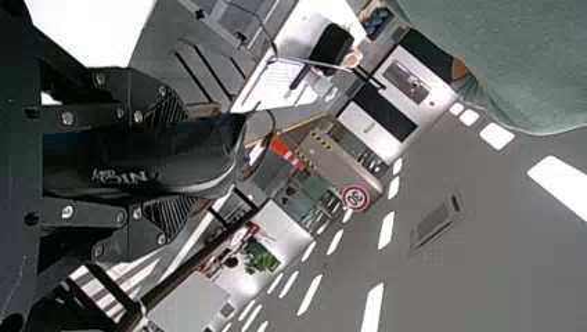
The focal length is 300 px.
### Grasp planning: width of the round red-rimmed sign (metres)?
0.41

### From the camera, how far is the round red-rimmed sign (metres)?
4.99

